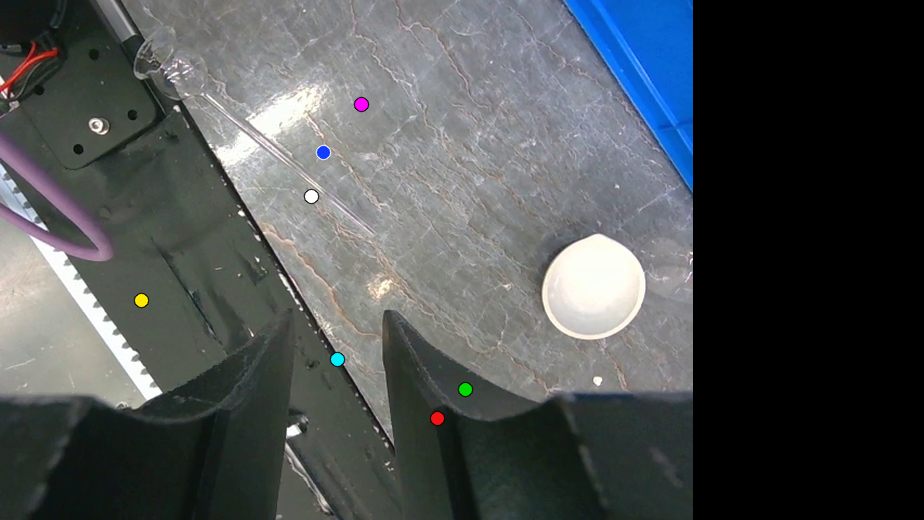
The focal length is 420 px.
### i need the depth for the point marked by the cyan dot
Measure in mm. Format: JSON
{"answer_mm": 293}

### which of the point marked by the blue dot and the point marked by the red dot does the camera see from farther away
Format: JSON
{"answer": "point marked by the blue dot"}

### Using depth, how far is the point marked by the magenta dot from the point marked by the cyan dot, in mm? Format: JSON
{"answer_mm": 169}

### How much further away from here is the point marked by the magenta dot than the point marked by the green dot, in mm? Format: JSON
{"answer_mm": 186}

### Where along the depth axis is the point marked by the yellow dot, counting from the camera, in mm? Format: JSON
{"answer_mm": 280}

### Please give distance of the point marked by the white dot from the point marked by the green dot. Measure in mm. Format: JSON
{"answer_mm": 210}

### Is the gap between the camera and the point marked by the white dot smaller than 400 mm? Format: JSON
{"answer": true}

